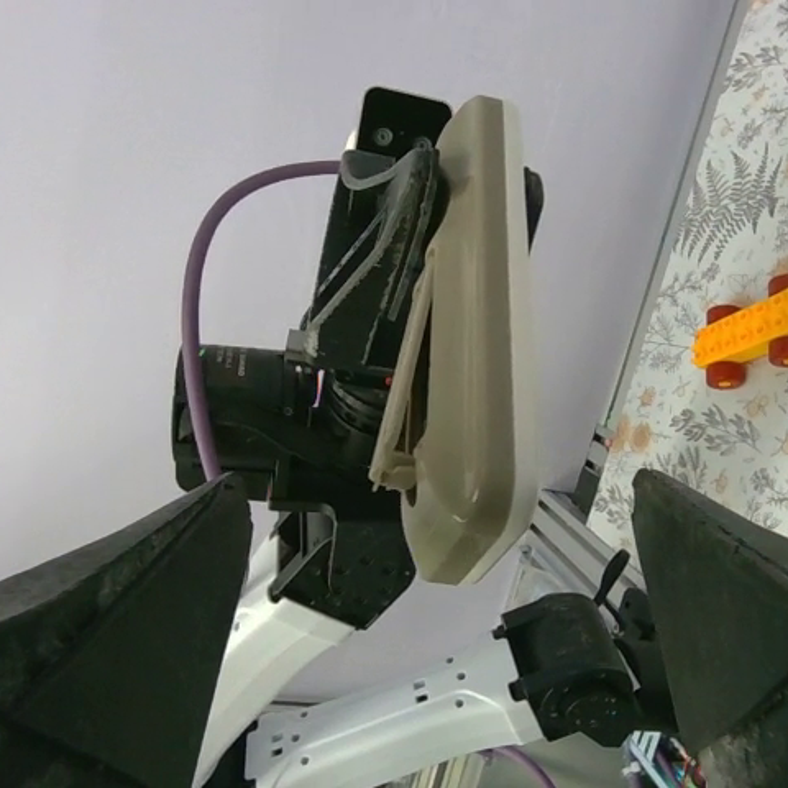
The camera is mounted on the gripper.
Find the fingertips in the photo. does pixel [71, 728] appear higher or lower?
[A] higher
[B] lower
[B] lower

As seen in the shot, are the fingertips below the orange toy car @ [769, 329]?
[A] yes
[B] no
[A] yes

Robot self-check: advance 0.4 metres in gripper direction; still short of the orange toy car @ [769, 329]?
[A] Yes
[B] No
[B] No

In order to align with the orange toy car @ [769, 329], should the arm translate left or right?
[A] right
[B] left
[A] right

